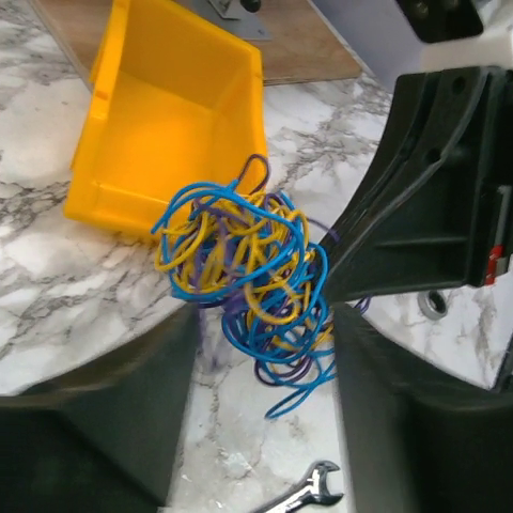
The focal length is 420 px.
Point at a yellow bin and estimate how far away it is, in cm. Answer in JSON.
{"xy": [174, 118], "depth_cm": 37.7}
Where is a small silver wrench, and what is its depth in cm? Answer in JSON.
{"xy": [310, 491], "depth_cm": 28.4}
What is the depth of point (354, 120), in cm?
57.9
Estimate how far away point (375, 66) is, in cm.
71.6
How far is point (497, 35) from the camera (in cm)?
18.9
